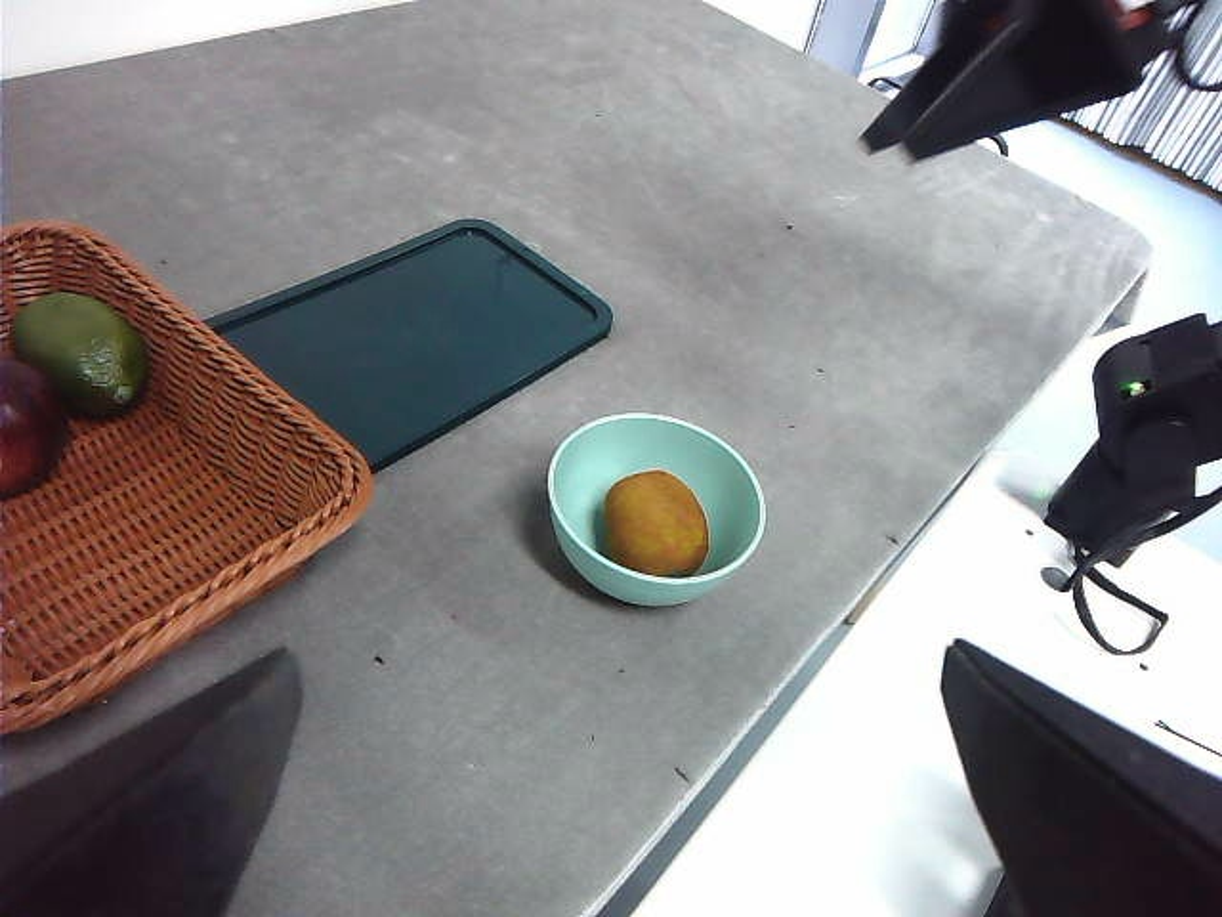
Looking at the golden oval fruit seen at x=653, y=522, how wide is it, in cm? No need to be exact. Say it as you would aloud.
=> six centimetres
I need to know which of the desk seen at x=764, y=251 and the wicker basket seen at x=193, y=518 is farther from the camera.
=> the desk
